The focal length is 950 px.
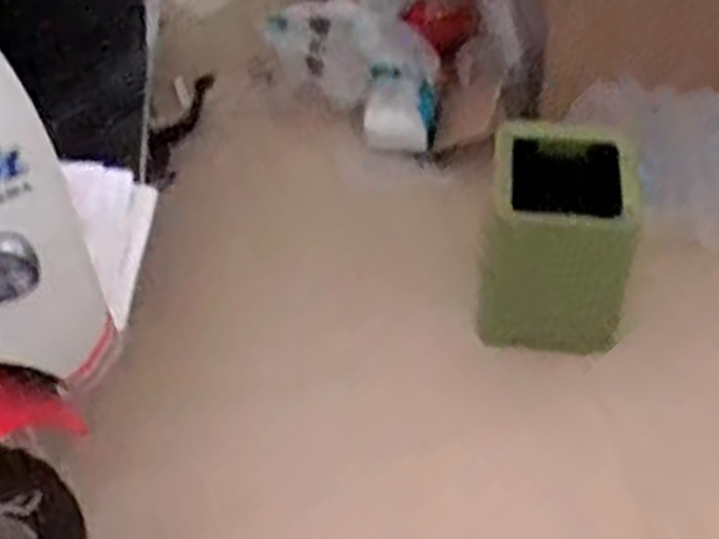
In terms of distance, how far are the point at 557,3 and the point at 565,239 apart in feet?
1.529

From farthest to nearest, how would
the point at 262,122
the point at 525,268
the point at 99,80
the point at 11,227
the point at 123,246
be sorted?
the point at 262,122 → the point at 525,268 → the point at 99,80 → the point at 123,246 → the point at 11,227

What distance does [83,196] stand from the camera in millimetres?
1253

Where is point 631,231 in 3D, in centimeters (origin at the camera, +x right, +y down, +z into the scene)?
(40.7, -5.6, 141.5)

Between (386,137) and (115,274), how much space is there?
2.563 feet

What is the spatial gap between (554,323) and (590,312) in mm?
73

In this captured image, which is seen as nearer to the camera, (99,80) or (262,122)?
(99,80)

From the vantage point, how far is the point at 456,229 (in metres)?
1.929

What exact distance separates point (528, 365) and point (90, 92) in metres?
1.021

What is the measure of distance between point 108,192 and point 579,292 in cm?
77.3

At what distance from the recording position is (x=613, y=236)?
143.5cm

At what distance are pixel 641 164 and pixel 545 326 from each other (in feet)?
1.271

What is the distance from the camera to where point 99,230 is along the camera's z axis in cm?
125.3

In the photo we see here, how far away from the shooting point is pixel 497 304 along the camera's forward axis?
1.665 metres

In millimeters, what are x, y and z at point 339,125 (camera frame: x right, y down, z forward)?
(-40, -292, 1926)

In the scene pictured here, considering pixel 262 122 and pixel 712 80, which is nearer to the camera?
pixel 712 80

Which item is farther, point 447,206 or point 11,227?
point 447,206

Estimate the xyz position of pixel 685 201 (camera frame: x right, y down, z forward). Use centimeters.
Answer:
(61.8, -13.0, 178.8)

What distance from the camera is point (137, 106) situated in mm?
1492

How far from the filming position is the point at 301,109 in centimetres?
194.8

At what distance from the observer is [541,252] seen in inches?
60.56

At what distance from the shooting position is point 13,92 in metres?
0.861

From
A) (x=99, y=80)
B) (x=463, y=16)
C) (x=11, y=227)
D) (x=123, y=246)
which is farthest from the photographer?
(x=463, y=16)
